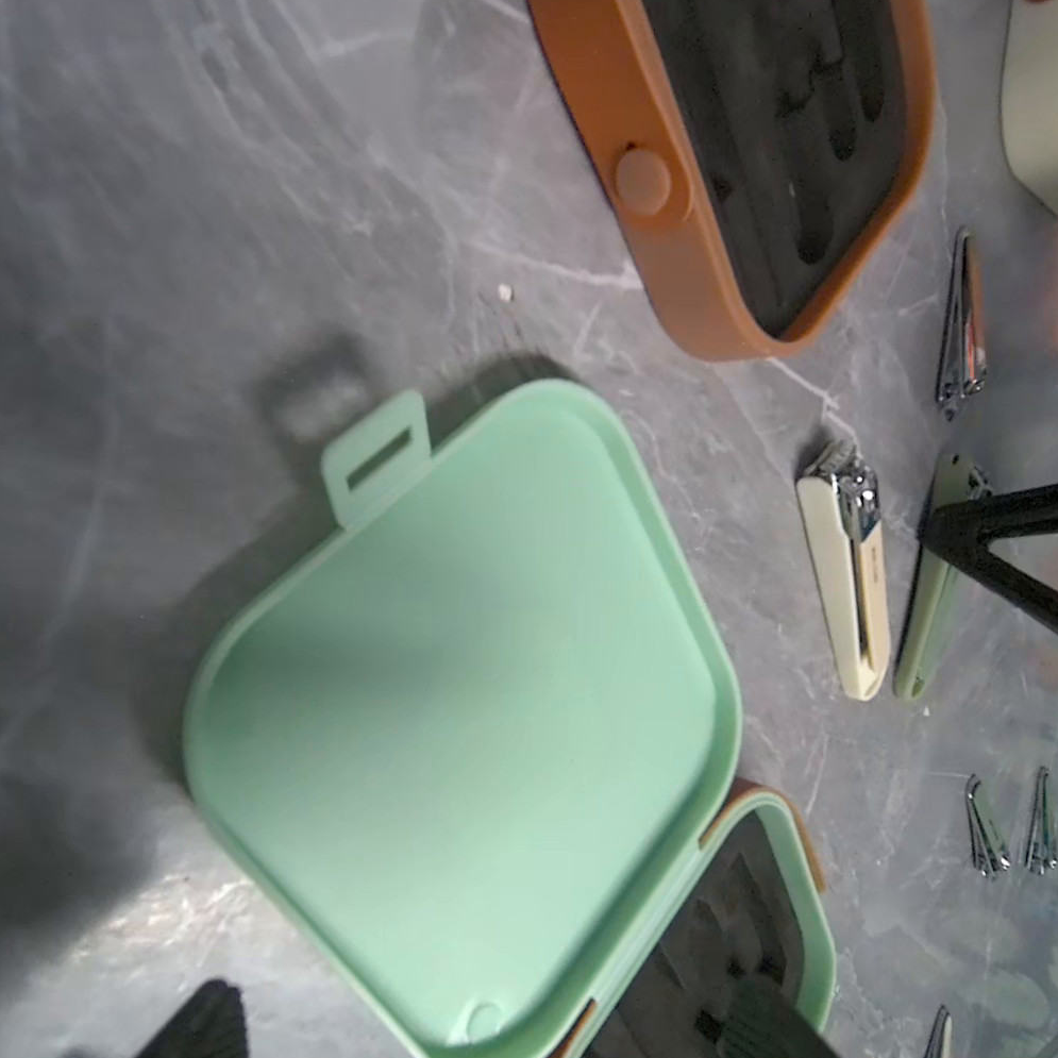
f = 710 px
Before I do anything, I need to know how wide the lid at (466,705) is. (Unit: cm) 11.1 cm
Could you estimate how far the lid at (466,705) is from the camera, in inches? 5.6 in
